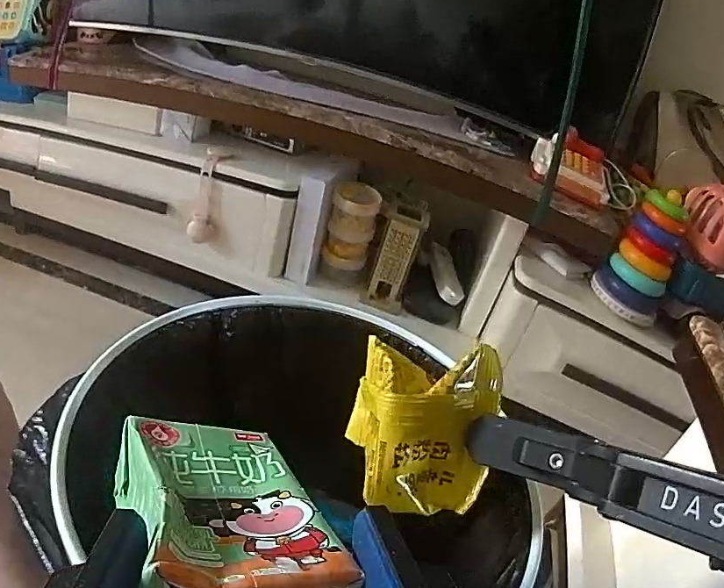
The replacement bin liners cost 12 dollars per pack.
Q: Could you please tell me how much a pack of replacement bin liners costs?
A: A pack of replacement bin liners costs 12 dollars.
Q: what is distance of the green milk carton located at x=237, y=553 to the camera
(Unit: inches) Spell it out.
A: four inches
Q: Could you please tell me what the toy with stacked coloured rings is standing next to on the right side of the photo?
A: A red and white toy telephone
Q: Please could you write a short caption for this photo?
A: Grippers hold a green carton and a yellow wrapper over a bin in a living room.
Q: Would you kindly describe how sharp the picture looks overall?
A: Slightly soft and grainy
